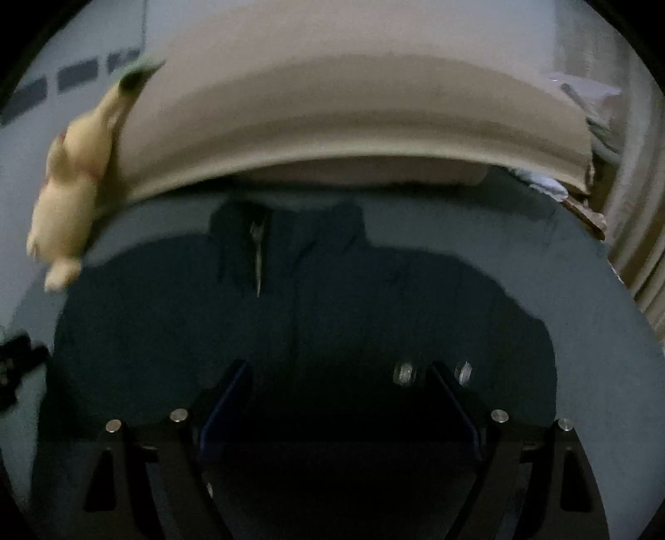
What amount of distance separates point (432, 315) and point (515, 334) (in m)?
0.075

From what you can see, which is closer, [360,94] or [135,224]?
[360,94]

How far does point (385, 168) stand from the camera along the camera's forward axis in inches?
14.74

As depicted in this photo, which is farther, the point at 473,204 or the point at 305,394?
the point at 473,204

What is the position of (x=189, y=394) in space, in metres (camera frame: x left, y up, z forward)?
(0.101, -0.072, 0.148)

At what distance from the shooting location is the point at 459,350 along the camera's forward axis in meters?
0.163

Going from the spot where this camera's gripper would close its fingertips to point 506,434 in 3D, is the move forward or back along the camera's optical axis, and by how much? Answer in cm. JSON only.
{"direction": "back", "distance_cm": 7.0}

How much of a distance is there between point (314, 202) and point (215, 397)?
1.007 feet

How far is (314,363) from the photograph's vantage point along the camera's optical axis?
164 mm

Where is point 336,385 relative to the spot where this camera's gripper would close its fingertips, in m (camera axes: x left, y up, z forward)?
(0.000, -0.023, 0.025)

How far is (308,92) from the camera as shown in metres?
0.254

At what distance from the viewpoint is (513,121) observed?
0.764ft

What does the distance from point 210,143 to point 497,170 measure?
0.708 m

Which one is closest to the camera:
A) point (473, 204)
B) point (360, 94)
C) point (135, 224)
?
point (360, 94)

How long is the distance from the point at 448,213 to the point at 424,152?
101 millimetres

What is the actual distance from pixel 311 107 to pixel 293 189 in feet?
0.441

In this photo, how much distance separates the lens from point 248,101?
0.263 m

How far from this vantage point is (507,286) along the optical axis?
0.246 meters

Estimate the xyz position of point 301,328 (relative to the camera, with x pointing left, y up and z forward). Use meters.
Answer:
(0.024, -0.027, 0.183)

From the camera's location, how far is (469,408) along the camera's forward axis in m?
0.078

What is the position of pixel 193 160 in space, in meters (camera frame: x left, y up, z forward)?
(0.227, 0.209, 0.326)

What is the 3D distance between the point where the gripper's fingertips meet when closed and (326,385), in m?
0.034

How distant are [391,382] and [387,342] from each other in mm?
29

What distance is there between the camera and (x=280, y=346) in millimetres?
175

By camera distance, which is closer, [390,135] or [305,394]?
[305,394]

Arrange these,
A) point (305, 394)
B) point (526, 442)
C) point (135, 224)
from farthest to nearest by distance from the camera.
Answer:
point (135, 224) → point (305, 394) → point (526, 442)

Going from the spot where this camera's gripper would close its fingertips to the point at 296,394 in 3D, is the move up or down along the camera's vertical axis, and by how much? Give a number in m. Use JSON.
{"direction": "down", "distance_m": 0.028}
